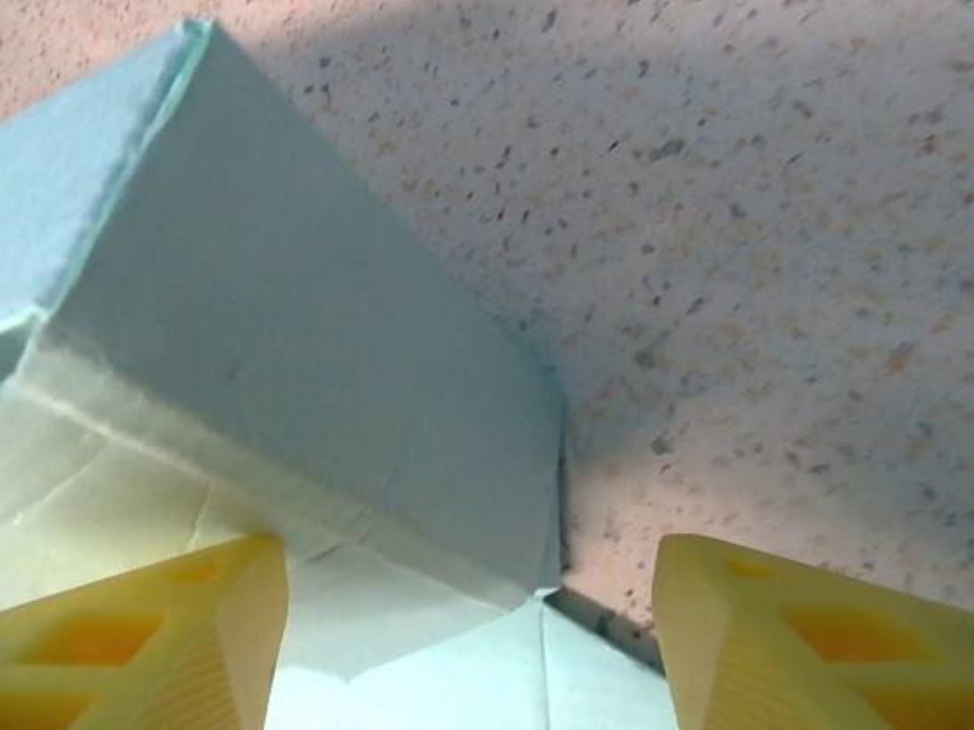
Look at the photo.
> In which direction and by how much should the end effector translate sideways to align with the box located at x=310, y=341? Use cm. Roughly is fine. Return JSON. Count left as positive.
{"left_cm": 2}
> distance from camera to the box located at x=310, y=341? Use cm. Roughly is fine. Return JSON.
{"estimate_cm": 8}
> Based on the hand-eye camera, up or down to aim at the box located at x=310, y=341? Return JSON.
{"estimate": "up"}
